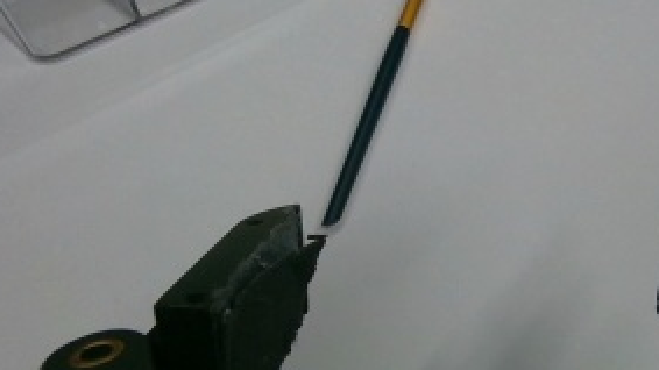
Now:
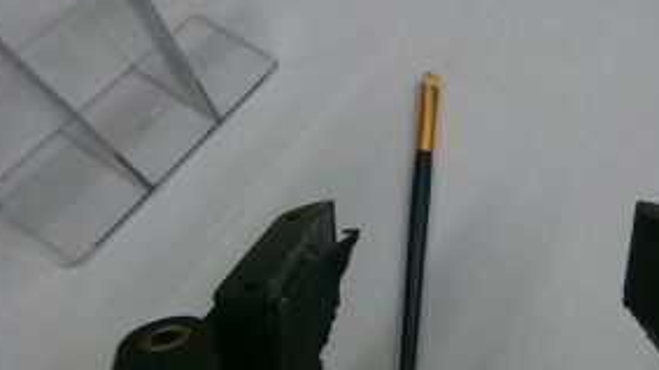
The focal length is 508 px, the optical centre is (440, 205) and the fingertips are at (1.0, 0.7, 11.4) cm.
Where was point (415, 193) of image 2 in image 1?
[387, 53]
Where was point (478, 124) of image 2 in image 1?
[459, 24]
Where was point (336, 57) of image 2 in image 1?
out of view
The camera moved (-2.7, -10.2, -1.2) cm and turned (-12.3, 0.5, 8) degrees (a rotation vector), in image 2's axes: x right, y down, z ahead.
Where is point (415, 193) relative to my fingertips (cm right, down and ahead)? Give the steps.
Same point in image 1: (387, 53)
Lens distortion: small
Corrected for the turn = (387, 53) rotated by (12.3, -0.5, -8) degrees = (347, -65)
Disparity in y = -65 - 193 = -258 px
Pixels from centre = -65 - 205 = -270 px
Depth = (focal length × move down - pixels from centre × move ahead) / disparity = (508 × (-10.2) - (-270) × (-1.2)) / (-258) = (-5181.6 - 324) / (-258) = -5505.6 / (-258) = 21.3 cm
Right of the camera = (x - centre x) × depth / focal length = (415 - 440) × 21.3 / 508 = -1.0 cm
Down from the camera = (y - centre y) × depth / focal length = (193 - 205) × 21.3 / 508 = -0.5 cm
Offset = (right, down, depth) - fingertips = (-1.0, -0.5, 21.3) - (1.0, 0.7, 11.4) = (-2.0, -1.2, 9.9) cm
Would the fingertips close on that exact spot? no
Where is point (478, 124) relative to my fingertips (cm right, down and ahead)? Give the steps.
Same point in image 1: (459, 24)
Lens distortion: small
Corrected for the turn = (459, 24) rotated by (12.3, -0.5, -8) degrees = (420, -112)
Disparity in y = -112 - 124 = -236 px
Pixels from centre = -112 - 205 = -317 px
Depth = (focal length × move down - pixels from centre × move ahead) / disparity = (508 × (-10.2) - (-317) × (-1.2)) / (-236) = (-5181.6 - 380.4) / (-236) = -5562 / (-236) = 23.6 cm
Right of the camera = (x - centre x) × depth / focal length = (478 - 440) × 23.6 / 508 = 1.8 cm
Down from the camera = (y - centre y) × depth / focal length = (124 - 205) × 23.6 / 508 = -3.8 cm
Offset = (right, down, depth) - fingertips = (1.8, -3.8, 23.6) - (1.0, 0.7, 11.4) = (0.8, -4.5, 12.2) cm
Would the fingertips close on that exact spot? no
